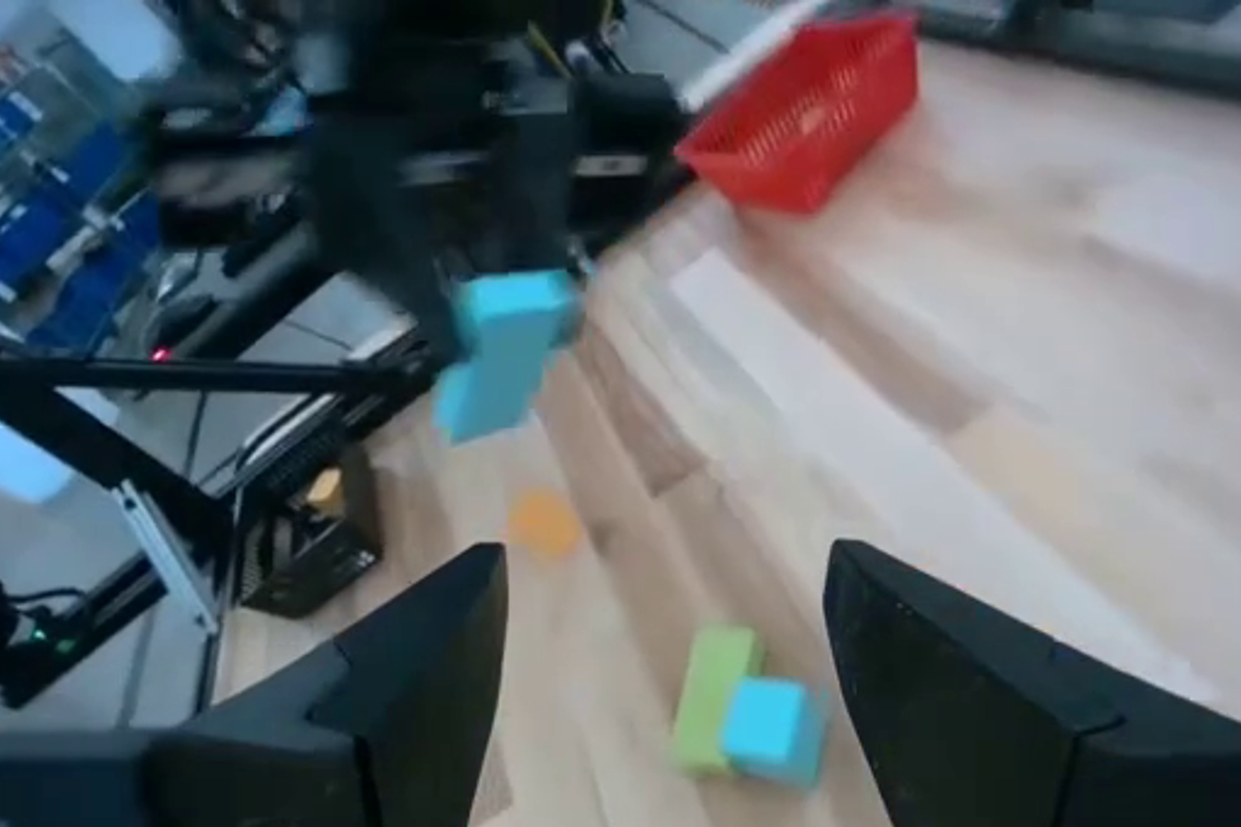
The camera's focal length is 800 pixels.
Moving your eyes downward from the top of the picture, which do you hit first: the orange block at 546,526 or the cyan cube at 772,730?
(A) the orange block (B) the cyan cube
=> A
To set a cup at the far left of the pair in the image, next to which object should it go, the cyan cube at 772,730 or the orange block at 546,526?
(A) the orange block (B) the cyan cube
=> A
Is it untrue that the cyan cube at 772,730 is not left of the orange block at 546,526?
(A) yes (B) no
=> B
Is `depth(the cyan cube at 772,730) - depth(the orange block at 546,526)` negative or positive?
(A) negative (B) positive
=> A
